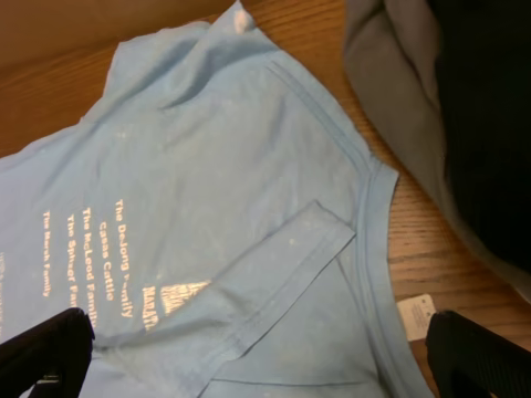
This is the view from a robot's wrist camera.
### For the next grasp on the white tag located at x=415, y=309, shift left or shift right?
Right

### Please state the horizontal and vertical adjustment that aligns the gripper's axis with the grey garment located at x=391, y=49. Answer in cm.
8.9 cm right and 6.2 cm up

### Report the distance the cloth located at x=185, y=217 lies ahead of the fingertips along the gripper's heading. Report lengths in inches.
8.4 in

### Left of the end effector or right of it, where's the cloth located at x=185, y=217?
Left

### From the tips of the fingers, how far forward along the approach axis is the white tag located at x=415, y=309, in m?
0.120 m

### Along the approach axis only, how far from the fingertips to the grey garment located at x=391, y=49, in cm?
19.2 cm

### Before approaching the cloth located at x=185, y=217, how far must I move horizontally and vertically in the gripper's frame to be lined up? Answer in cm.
6.7 cm left and 7.8 cm down

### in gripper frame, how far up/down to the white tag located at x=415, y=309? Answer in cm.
10.0 cm down

